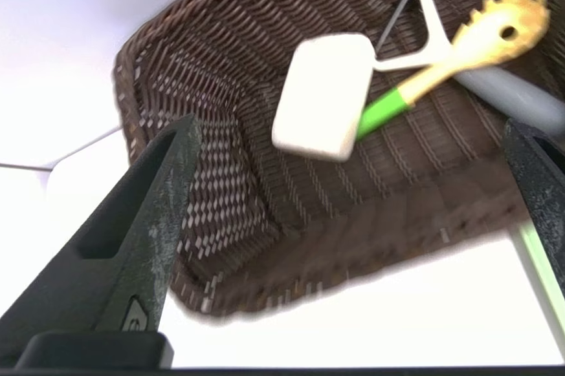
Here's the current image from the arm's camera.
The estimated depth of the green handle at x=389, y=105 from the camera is 28.0 centimetres.
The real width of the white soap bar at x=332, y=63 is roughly 6.2 centimetres.
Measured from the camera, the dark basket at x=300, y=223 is 31.9 centimetres away.
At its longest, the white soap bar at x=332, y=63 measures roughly 9.3 centimetres.
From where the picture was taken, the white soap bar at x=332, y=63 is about 29.9 centimetres away.
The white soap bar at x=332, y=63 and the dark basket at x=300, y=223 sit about 12.2 centimetres from each other.
